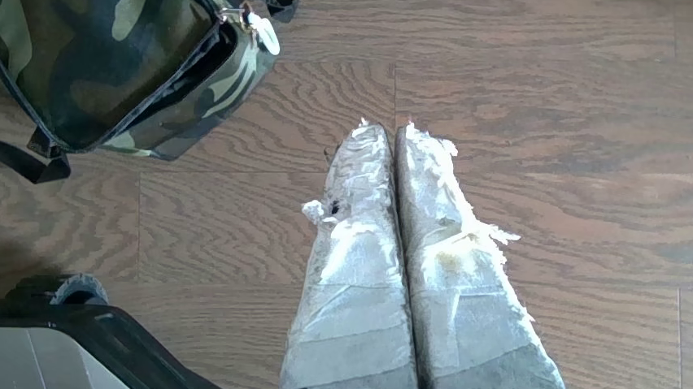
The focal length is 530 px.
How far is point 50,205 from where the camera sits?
0.617 meters

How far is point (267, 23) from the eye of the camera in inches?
20.64

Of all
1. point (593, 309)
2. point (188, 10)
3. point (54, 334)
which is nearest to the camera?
point (54, 334)

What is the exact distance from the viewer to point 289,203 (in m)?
0.605

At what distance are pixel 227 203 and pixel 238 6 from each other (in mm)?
231

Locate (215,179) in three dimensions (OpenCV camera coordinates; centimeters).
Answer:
(-15.3, -1.8, 60.9)

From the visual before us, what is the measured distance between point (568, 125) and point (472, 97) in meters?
0.113

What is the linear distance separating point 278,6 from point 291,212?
228mm

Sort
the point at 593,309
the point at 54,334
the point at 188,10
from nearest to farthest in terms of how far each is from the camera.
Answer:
the point at 54,334 → the point at 188,10 → the point at 593,309

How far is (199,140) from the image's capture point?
61.1cm

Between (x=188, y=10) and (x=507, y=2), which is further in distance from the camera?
(x=507, y=2)

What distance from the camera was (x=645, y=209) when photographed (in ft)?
1.924

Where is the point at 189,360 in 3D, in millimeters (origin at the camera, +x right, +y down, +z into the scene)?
(-181, 191, 607)

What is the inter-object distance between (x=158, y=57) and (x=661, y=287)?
22.72 inches

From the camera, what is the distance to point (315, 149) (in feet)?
1.983

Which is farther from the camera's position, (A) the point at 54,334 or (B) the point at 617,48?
(B) the point at 617,48

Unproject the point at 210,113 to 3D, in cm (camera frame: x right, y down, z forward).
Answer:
(-14.4, -8.5, 54.6)

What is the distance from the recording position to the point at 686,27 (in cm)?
58.8

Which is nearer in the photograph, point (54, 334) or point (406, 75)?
point (54, 334)

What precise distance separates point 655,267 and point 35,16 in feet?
2.216

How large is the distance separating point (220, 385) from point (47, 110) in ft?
1.153

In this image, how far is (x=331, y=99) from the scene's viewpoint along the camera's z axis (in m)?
0.605

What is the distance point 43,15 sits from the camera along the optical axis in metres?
0.444
